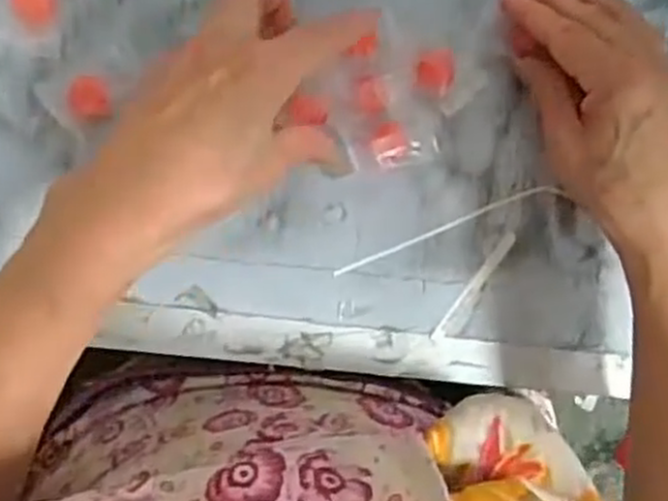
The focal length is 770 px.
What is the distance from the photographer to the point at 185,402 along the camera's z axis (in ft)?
1.316

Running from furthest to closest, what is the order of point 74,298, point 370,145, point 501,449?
point 370,145
point 501,449
point 74,298

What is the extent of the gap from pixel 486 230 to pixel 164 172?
0.191 m

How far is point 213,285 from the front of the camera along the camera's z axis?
40.6 cm

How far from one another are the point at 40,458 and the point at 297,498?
180 millimetres

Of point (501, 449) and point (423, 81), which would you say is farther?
point (423, 81)

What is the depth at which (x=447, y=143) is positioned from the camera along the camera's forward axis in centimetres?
40.5

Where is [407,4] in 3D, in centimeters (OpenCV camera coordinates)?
(3.9, -13.0, 39.8)

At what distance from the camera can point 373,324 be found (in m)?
0.415

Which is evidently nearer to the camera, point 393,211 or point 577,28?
point 577,28

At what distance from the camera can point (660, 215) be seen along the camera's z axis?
344mm

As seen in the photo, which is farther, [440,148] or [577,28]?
[440,148]

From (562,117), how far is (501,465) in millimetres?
165

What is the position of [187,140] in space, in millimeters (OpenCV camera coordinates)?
(-57, -43, 299)

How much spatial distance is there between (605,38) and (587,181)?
0.068 m

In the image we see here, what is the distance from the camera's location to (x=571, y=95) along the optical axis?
361 millimetres

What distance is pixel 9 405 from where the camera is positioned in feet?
0.956

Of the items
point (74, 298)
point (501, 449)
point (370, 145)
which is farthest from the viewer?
point (370, 145)

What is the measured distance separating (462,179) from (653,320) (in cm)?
12.0

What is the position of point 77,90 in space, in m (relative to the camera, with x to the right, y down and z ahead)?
(-0.126, -0.079, 0.379)

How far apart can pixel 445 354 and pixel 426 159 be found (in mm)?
107

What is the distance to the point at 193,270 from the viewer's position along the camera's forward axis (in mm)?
403

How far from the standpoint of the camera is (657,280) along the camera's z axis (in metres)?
0.348
